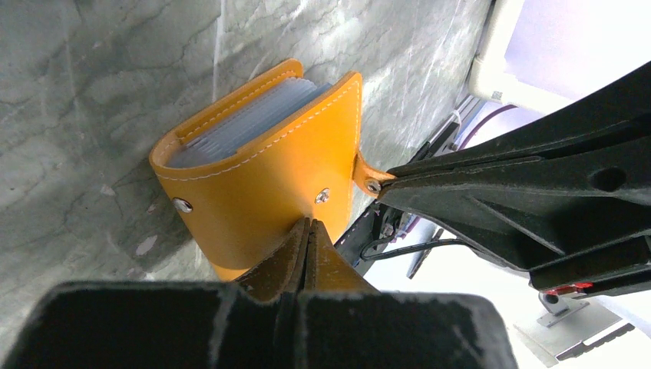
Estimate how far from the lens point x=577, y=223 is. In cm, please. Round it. Somewhere near 14 cm.
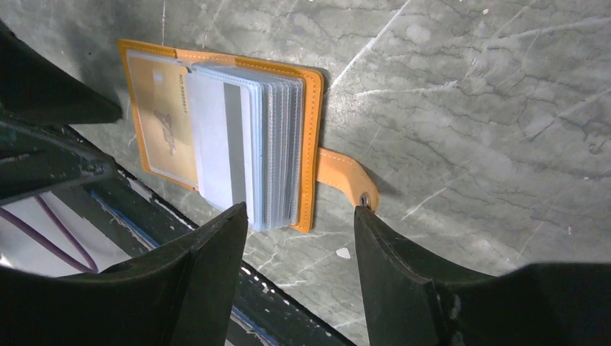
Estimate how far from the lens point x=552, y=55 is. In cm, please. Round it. Somewhere near 11 cm.
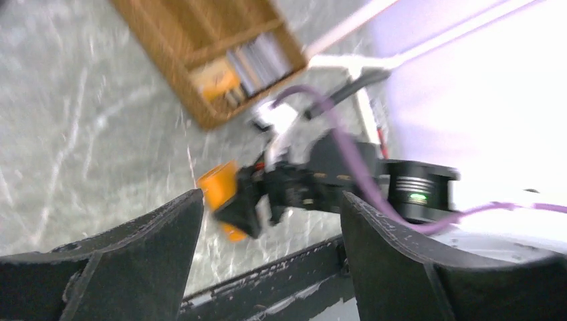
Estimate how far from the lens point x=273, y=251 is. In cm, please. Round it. Somewhere near 51 cm.
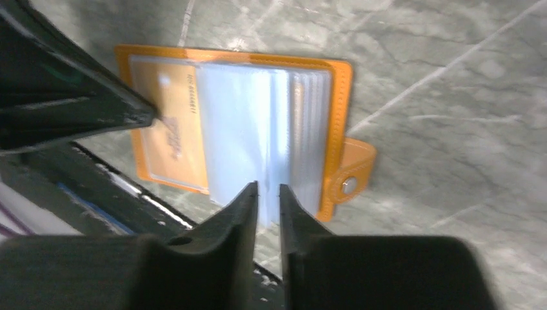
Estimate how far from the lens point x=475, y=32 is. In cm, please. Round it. Somewhere near 12 cm.
